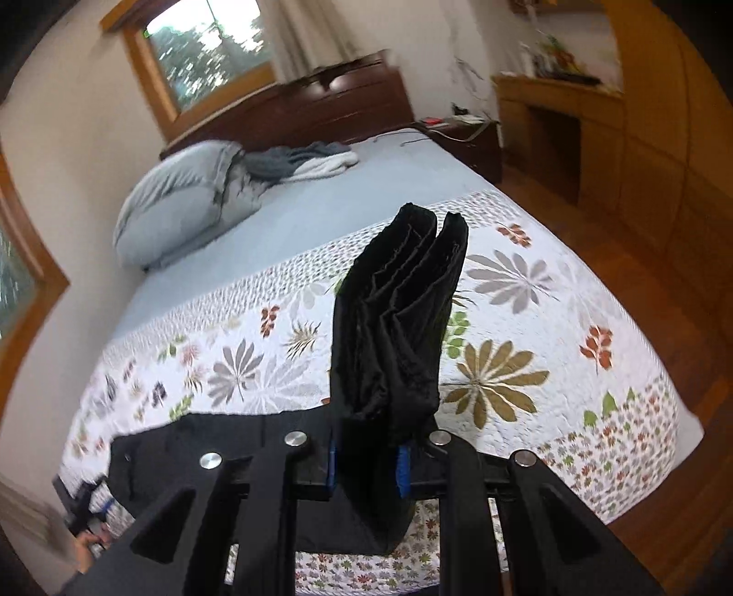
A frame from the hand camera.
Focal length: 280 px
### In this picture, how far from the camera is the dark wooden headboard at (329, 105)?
About 1434 mm.

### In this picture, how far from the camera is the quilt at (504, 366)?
About 355 mm.

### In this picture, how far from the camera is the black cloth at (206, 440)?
About 403 mm.

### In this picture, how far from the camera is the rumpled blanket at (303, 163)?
About 1279 mm.

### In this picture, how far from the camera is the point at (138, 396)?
About 587 mm.

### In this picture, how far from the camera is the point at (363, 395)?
About 87 mm.

